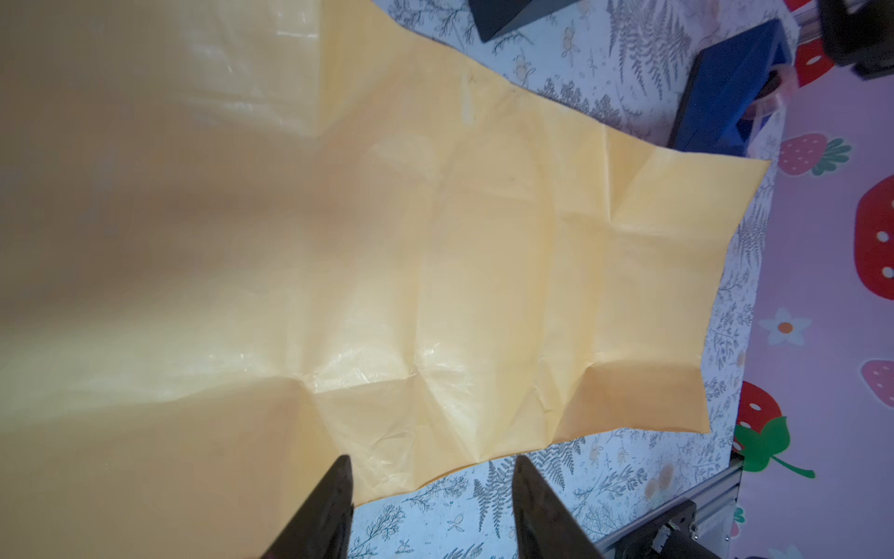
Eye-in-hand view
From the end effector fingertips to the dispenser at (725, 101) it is 44.6 centimeters.
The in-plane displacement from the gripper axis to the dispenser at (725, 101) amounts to 30.6 centimeters right and 10.9 centimeters up.
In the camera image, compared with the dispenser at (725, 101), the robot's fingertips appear lower.
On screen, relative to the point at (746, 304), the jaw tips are lower.
